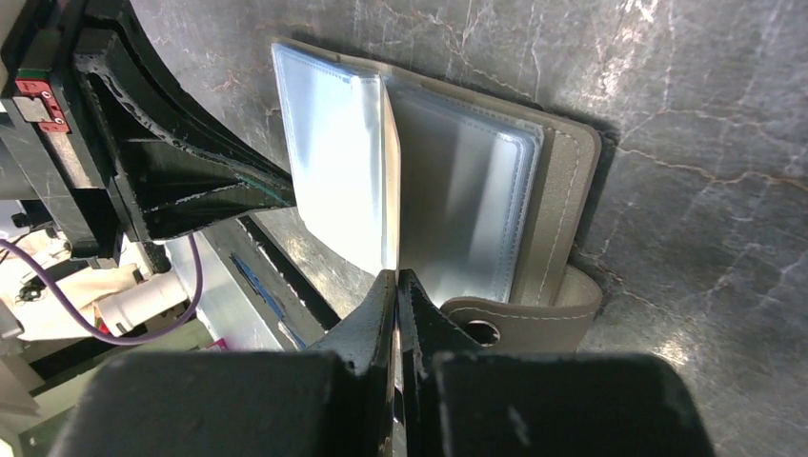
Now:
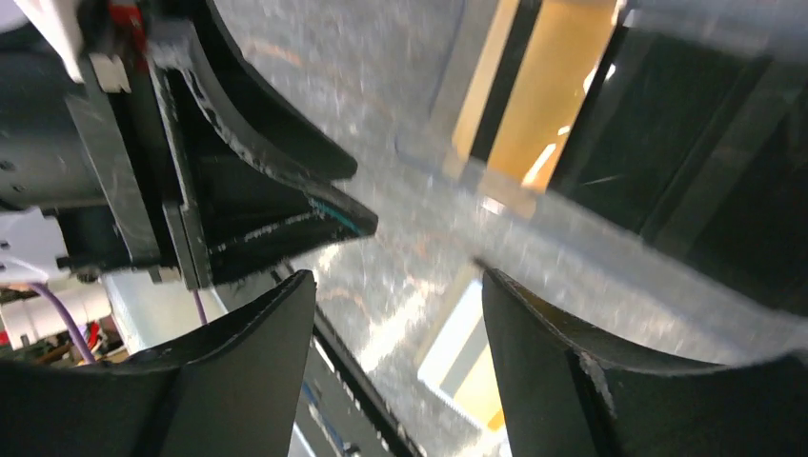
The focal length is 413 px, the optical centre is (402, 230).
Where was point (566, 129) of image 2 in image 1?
out of view
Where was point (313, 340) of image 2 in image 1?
[256, 244]
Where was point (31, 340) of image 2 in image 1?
[127, 327]
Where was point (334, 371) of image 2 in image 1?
[278, 272]
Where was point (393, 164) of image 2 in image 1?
out of view
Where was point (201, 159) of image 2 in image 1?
moved
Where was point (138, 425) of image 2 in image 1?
on the gripper
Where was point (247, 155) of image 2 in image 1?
moved
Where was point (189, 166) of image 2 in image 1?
moved
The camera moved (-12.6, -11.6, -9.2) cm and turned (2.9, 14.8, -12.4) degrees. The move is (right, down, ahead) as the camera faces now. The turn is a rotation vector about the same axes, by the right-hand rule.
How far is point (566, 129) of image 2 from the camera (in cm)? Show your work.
Match in image 1: out of view, so can't triangulate
Depth by eye ≈ 19.6 cm
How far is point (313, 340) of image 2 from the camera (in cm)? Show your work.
Match in image 1: (256, 244)
Lens distortion: small
With the camera's turn undone = (256, 244) rotated by (-2.9, -14.8, 12.4) degrees = (119, 219)
Parallax in x = 119 − 313 = -194 px
Pixels from centre = 119 − 402 = -283 px
Depth = (focal length × move right − pixels from centre × move ahead) ÷ parallax = (413 × (-12.6) − (-283) × (-9.2)) ÷ (-194) = (-5203.8 − 2603.6) ÷ (-194) = -7807.4 ÷ (-194) = 40.2 cm
